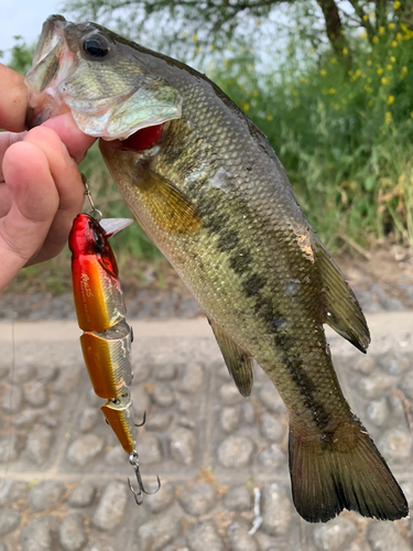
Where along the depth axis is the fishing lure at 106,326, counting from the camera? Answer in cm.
roughly 25.4 cm
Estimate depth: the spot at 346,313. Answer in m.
roughly 0.273 m
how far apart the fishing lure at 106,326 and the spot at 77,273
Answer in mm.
roughly 26 mm
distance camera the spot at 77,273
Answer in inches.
roughly 9.8 in
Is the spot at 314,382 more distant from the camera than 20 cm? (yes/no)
yes
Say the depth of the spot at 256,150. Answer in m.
roughly 0.264 m
